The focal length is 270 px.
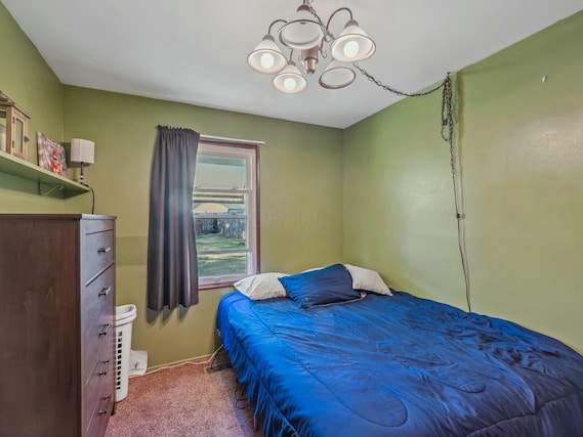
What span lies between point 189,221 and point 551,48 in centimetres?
282

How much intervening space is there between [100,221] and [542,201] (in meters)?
2.58

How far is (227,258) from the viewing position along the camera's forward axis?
9.38 ft

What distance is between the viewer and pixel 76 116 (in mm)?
2144

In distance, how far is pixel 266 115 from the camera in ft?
9.41

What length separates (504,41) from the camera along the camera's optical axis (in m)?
1.80

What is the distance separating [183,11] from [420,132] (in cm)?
204

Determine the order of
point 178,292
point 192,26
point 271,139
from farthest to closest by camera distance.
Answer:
point 271,139
point 178,292
point 192,26

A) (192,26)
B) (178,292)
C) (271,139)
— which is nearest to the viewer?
(192,26)

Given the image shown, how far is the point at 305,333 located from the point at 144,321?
155 cm

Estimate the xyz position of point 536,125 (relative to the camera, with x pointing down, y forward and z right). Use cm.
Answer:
(-58, 174, 152)

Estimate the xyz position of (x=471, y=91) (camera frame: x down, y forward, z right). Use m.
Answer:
(-0.95, 2.05, 1.34)

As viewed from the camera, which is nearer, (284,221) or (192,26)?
(192,26)

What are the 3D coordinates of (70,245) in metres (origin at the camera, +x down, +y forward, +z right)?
(0.10, 1.00, -0.88)

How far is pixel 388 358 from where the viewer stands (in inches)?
56.5

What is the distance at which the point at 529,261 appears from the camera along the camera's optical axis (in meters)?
1.78

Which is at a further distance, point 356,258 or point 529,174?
point 356,258

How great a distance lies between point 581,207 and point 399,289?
1.46 m

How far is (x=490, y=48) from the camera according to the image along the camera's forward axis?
1.87 meters

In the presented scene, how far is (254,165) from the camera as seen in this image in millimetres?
2890

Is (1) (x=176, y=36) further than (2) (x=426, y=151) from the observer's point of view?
No

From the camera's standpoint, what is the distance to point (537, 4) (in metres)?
1.49

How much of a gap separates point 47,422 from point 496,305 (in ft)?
8.48
